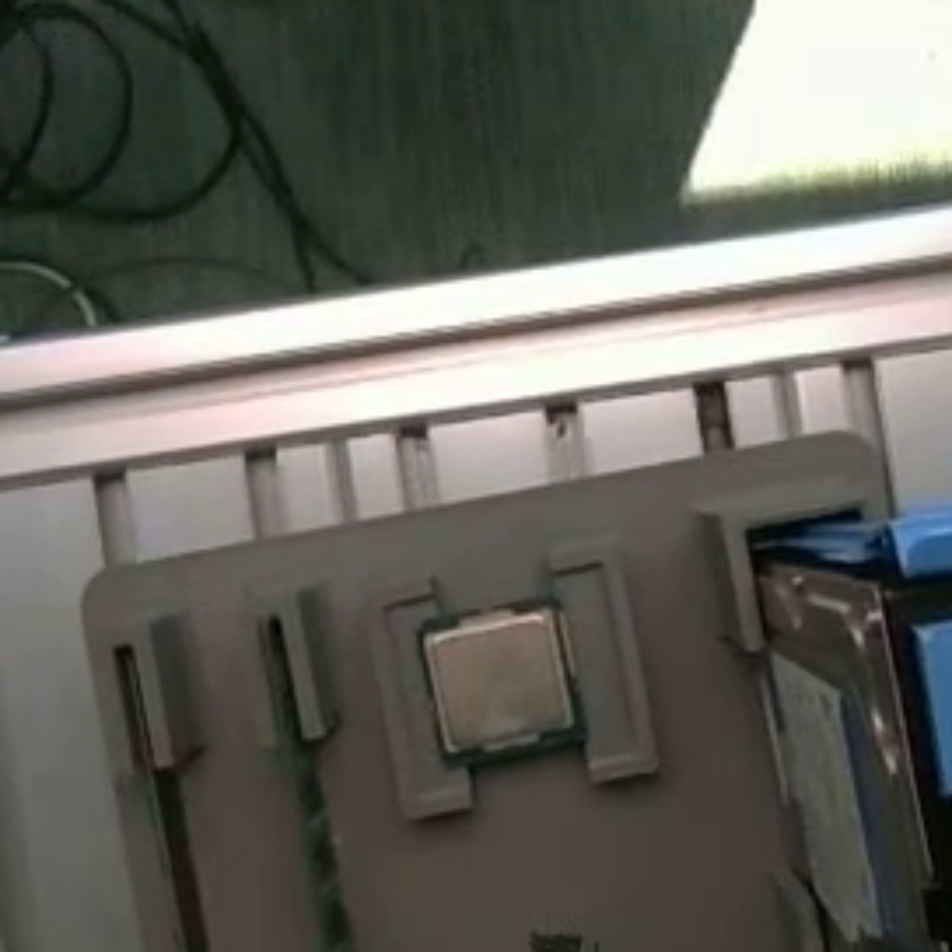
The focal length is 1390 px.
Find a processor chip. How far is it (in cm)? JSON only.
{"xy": [495, 666], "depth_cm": 34.5}
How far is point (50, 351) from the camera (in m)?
0.362
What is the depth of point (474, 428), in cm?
36.7
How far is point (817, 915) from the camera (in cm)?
33.0
